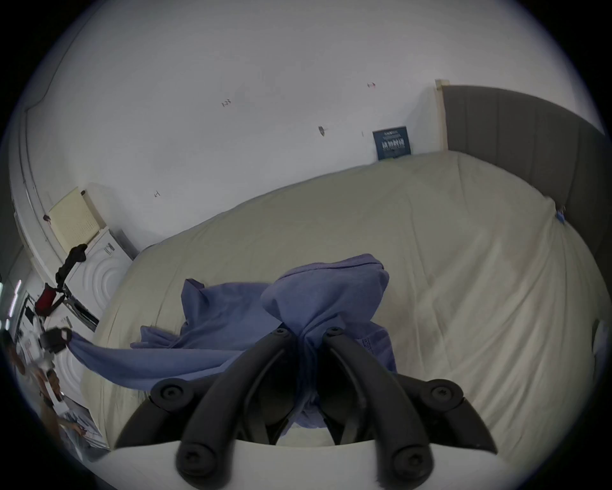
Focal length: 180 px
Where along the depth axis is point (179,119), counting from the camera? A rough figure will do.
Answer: Its depth is about 57 centimeters.
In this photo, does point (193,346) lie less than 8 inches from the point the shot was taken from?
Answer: no
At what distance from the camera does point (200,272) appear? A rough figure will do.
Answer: Roughly 46 centimeters.
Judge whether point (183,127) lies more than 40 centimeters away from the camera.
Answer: yes
